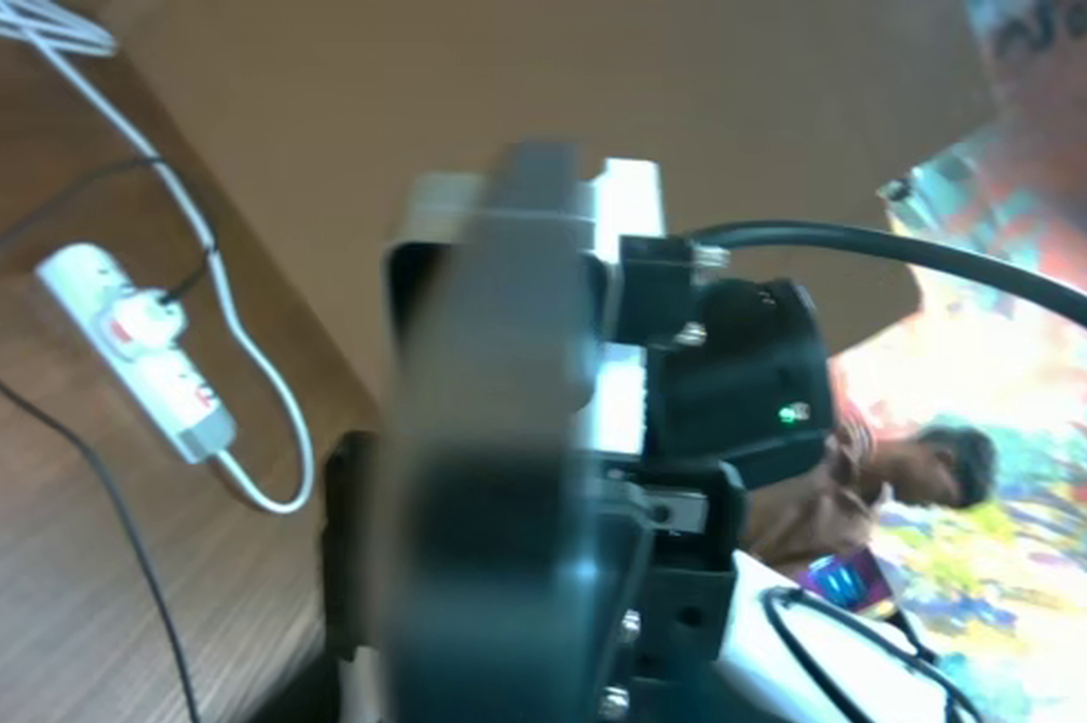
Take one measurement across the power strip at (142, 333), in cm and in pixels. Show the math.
Physical span: about 20.3 cm
Edges: (72, 247), (231, 443)
Apparent span = sqrt((231 - 72)^2 + (443 - 247)^2) = 252 px
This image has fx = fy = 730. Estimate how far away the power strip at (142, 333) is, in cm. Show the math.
Depth = focal length * physical span / apparent span = 730 * 20.3 / 252 = 58.8 cm
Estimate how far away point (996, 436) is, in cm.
227.3
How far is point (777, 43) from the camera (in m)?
0.728
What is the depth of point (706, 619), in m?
0.189
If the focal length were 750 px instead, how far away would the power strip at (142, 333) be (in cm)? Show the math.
Depth = focal length * physical span / apparent span = 750 * 20.3 / 252 = 60.4 cm
